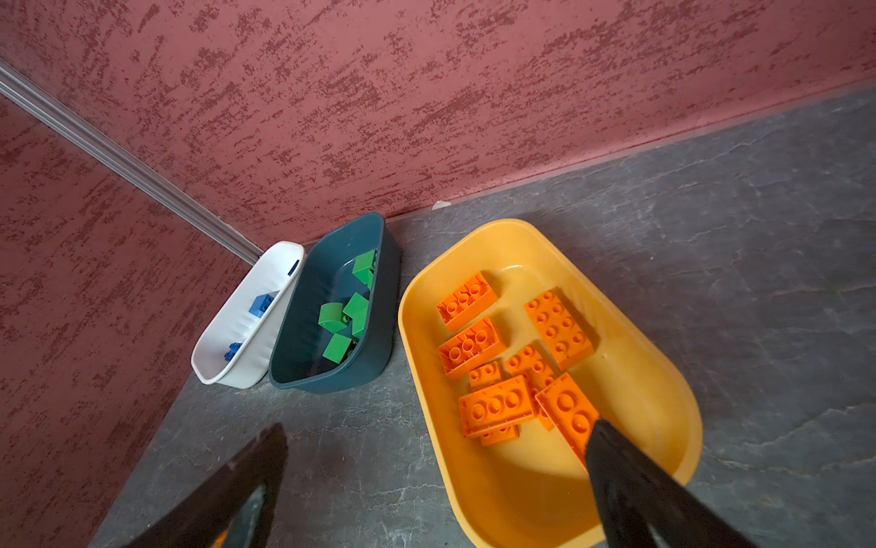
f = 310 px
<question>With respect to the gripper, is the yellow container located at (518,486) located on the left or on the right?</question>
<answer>Right</answer>
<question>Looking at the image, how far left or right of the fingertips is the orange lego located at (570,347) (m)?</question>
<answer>Right 0.12 m</answer>
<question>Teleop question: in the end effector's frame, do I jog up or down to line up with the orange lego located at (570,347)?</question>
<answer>Down</answer>
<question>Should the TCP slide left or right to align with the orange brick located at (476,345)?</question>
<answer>Right</answer>
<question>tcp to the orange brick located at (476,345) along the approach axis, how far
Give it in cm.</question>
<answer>Approx. 18 cm</answer>
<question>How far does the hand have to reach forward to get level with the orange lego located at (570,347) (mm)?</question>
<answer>Approx. 141 mm</answer>
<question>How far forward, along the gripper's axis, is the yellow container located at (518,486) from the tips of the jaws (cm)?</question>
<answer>Approx. 8 cm</answer>
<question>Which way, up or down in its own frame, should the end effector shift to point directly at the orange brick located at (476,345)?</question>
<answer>Down</answer>
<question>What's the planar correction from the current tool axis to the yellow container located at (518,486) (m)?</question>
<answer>Right 0.07 m; down 0.17 m</answer>
